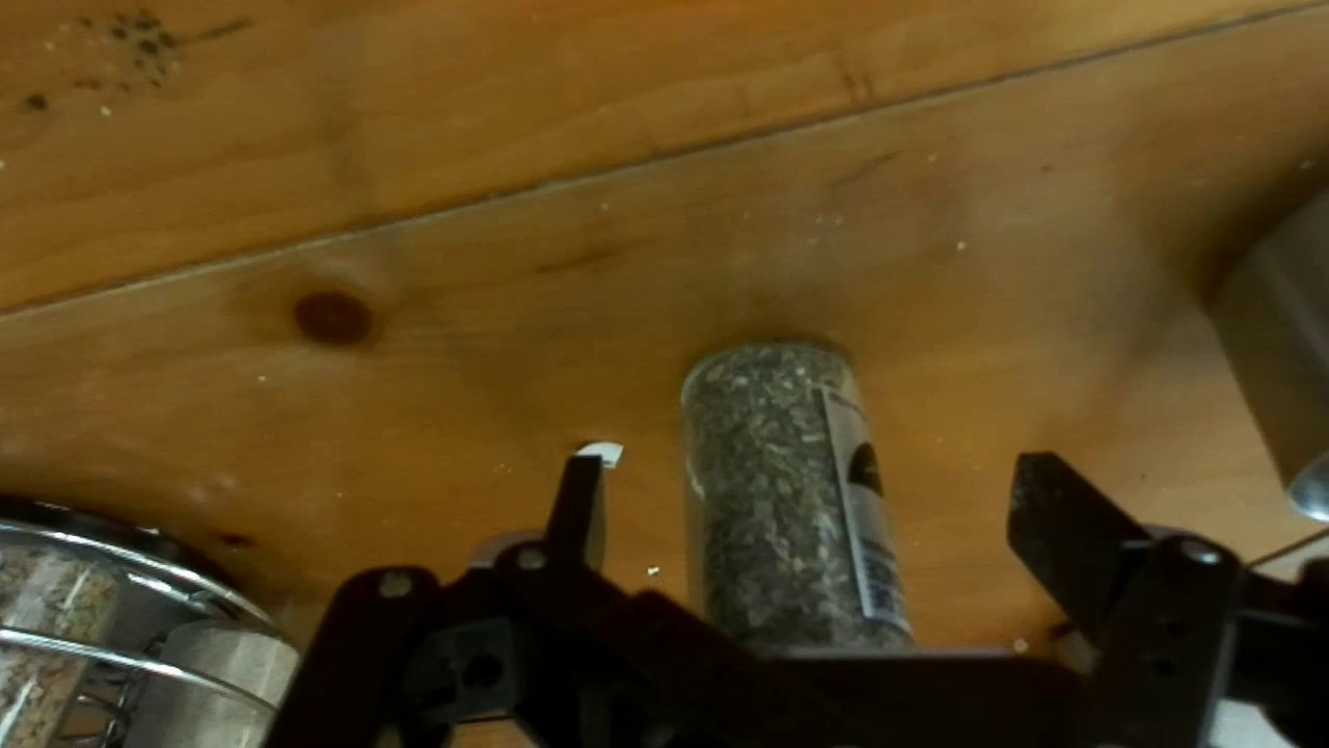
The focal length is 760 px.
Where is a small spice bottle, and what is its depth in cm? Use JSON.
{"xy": [795, 580], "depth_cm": 13.9}
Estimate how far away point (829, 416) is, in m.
0.162
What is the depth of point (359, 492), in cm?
22.3
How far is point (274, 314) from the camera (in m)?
0.163
